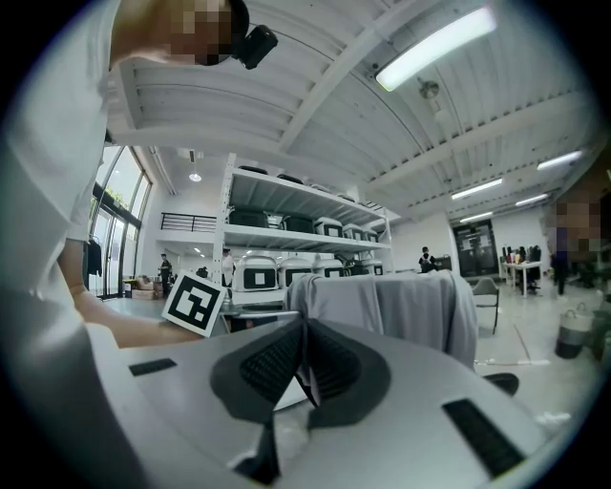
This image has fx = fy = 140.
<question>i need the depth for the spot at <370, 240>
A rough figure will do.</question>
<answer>6 feet.</answer>
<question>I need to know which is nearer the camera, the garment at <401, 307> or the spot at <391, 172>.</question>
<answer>The garment at <401, 307>.</answer>
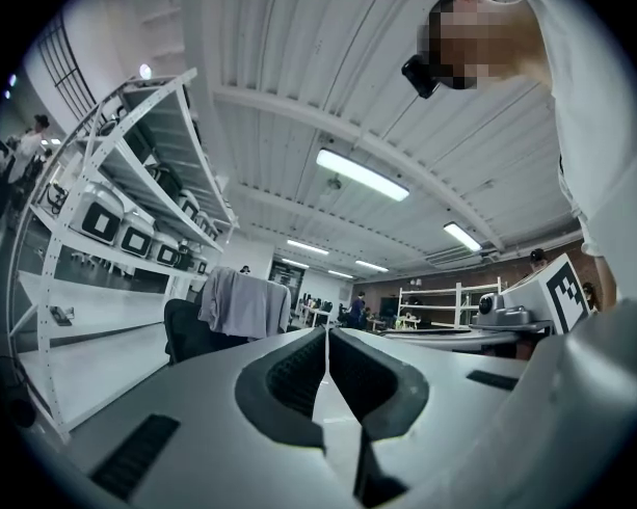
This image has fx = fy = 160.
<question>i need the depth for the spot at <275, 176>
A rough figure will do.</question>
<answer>8 feet.</answer>
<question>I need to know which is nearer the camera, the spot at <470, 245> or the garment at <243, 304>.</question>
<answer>The garment at <243, 304>.</answer>
